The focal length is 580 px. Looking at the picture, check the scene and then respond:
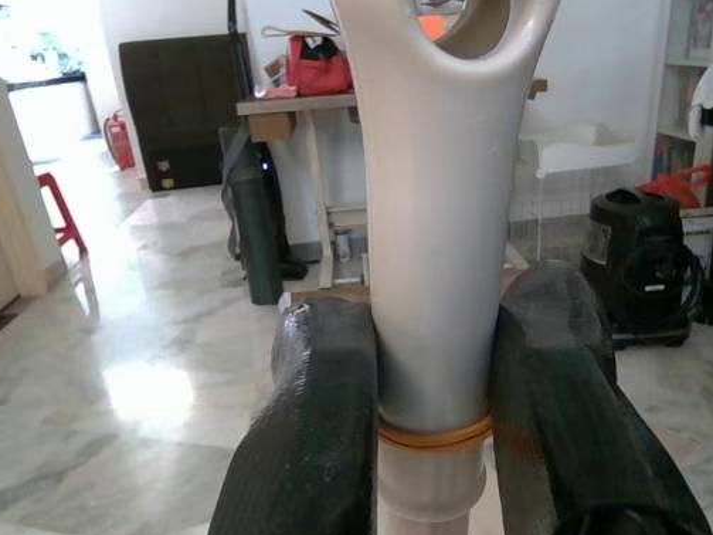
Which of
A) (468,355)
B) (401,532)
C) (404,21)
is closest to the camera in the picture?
(404,21)

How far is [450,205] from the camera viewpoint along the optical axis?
0.08m

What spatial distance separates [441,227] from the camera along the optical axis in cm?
7.8

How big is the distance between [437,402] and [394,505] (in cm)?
2.8

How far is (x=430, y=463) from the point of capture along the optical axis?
96mm

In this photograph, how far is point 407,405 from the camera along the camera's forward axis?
9.0 cm

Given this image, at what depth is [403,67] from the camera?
2.63 inches

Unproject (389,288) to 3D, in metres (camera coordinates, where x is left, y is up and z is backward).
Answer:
(-0.005, -0.003, -0.083)

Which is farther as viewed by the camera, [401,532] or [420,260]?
[401,532]

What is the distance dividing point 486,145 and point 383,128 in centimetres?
1.5

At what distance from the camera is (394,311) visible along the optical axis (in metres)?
0.08

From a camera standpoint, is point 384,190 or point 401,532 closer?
point 384,190

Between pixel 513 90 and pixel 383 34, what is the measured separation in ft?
0.07

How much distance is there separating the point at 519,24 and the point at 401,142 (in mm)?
21

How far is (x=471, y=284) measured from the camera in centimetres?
8.1

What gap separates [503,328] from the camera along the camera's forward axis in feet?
0.30

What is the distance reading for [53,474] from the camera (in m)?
1.36

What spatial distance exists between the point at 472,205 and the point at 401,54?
0.02 metres

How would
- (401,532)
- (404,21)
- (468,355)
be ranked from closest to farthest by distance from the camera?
(404,21) → (468,355) → (401,532)

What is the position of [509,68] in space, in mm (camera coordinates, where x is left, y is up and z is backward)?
(-19, 25, -72)

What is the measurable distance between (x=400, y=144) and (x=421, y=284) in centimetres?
2.0

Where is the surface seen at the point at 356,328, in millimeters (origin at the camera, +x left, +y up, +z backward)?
(0, -9, -85)
